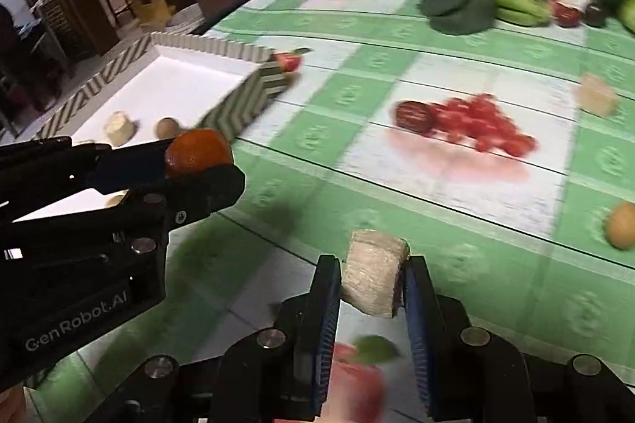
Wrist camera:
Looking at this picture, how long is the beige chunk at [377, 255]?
Approximately 26 millimeters.
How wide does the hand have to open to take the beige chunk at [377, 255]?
Approximately 17 millimeters.
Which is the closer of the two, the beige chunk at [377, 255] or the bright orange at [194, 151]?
The beige chunk.
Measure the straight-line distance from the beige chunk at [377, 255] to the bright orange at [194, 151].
Approximately 90 millimeters.
